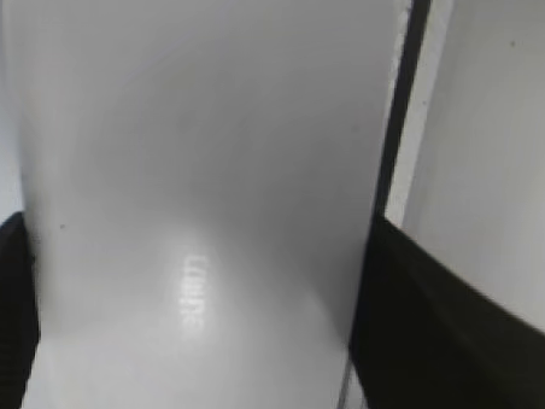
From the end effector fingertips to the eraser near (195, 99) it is 1.5 inches.
